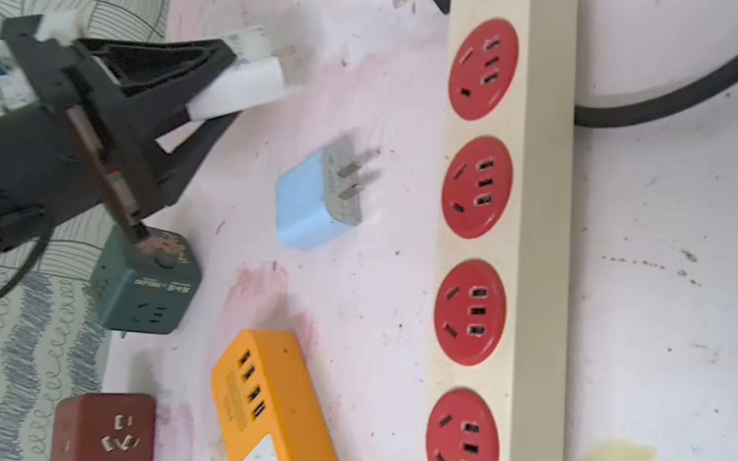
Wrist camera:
The depth of the spot at 420,147 is 28.7 centimeters.
From the lens, the spot at 676,175 is about 19.1 centimeters away.
The camera is separated from the spot at 116,84 by 28.4 centimeters.
From the look of it, the spot at 681,191 is 18.8 centimeters from the camera.
The spot at 681,191 lies at a distance from the spot at 728,260 of about 2.8 centimeters.
Looking through the camera, the spot at 316,260 is about 32.9 centimeters away.
Of the spot at 728,260 and the spot at 585,280, the more remote from the camera is the spot at 585,280.
